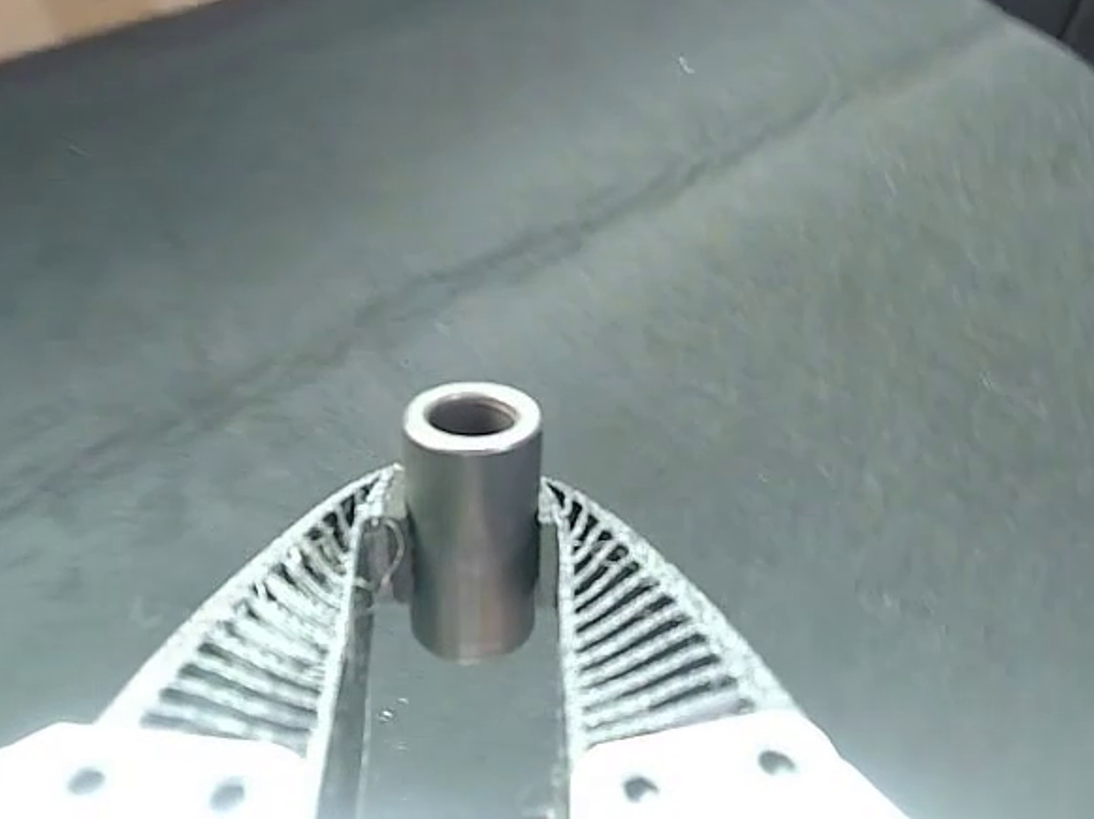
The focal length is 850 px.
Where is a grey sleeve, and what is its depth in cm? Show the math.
Pixel: (471, 539)
Opposite edges: (473, 383), (473, 661)
Size in the image = 661 - 383 = 278 px
Physical size ~ 4.1 cm
Depth = focal length * physical size / size in the image = 850 * 4.1 / 278 = 12.5 cm
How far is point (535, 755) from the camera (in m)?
0.227
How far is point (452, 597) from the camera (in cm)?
12.1
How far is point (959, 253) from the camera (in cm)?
34.6
